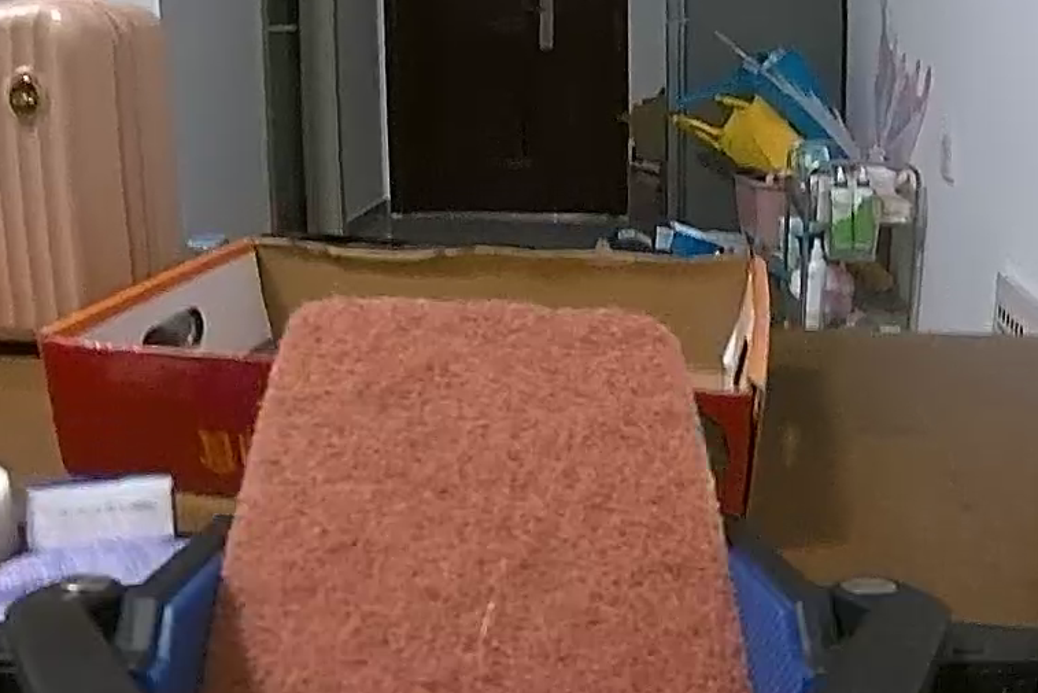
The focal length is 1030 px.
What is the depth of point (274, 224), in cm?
386.5
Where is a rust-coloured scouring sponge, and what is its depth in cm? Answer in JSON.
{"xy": [477, 542], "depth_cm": 12.4}
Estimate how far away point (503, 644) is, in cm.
11.3
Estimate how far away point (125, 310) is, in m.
0.52
